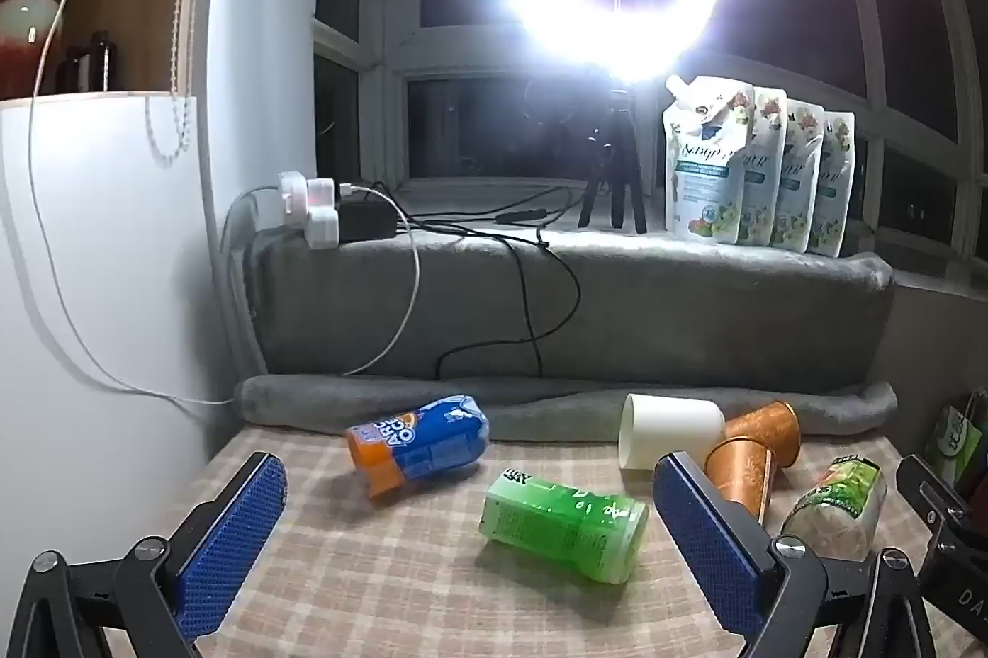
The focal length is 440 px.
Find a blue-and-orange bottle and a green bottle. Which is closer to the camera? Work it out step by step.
Blue-and-orange bottle: pixel (417, 445), depth: about 36.0 cm
Green bottle: pixel (560, 520), depth: about 27.7 cm
Compare the depths: 27.7 < 36.0
Answer: green bottle
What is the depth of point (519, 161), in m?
1.138
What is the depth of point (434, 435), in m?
0.368
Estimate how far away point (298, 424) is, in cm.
45.0
